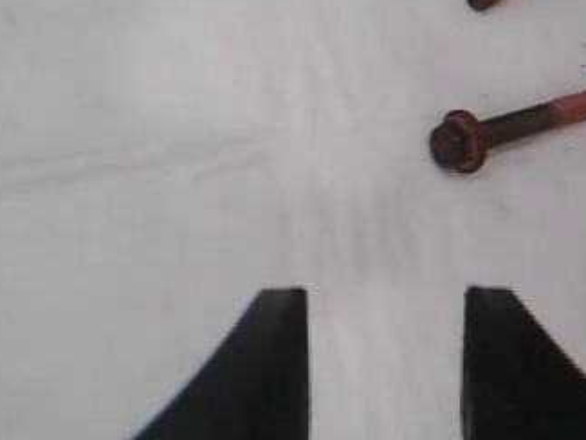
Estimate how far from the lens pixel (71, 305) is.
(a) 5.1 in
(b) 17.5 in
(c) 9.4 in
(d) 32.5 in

(c) 9.4 in

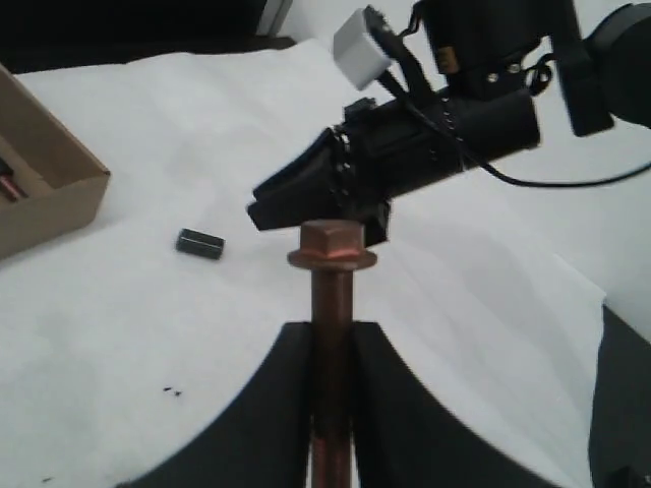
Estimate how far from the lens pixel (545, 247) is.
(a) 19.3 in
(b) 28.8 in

(b) 28.8 in

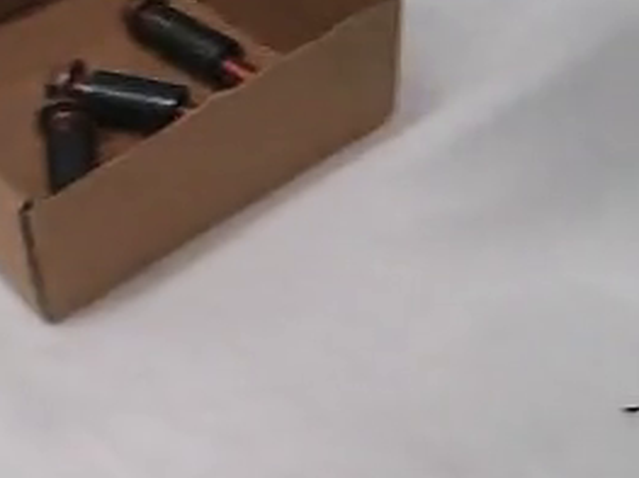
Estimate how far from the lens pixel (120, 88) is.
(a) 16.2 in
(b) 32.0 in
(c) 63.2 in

(a) 16.2 in

